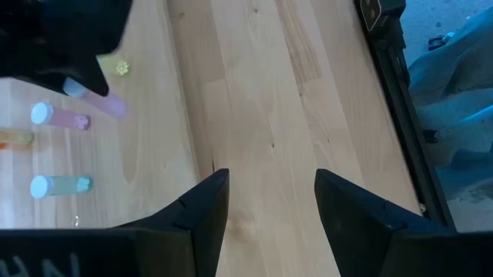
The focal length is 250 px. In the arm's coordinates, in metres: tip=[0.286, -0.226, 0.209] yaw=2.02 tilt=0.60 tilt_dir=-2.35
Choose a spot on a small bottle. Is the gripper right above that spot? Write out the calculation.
Small bottle: at (47, 115)
Spot straight below the gripper: (295, 191)
Gap right in the picture ~ -0.287 m
Gap up in the picture ~ 0.091 m
Picture right, in the arm's axes = (cos(yaw), sin(yaw)) = (cos(2.02), sin(2.02)) = (-0.434, 0.901)
Picture up, in the arm's axes = (-sin(yaw), cos(yaw)) = (-0.901, -0.434)
Move = gap right * picture right + gap up * picture up = -0.287 * (-0.434, 0.901) + 0.091 * (-0.901, -0.434) = (0.043, -0.298) m
Goal = tip + move = (0.286, -0.226) + (0.043, -0.298) = (0.329, -0.524) m
Distance to move = sqrt(0.043**2 + (-0.298)**2) = 0.301 m
Lined up (within 0.02 m)? 0.301 >= 0.02, so no
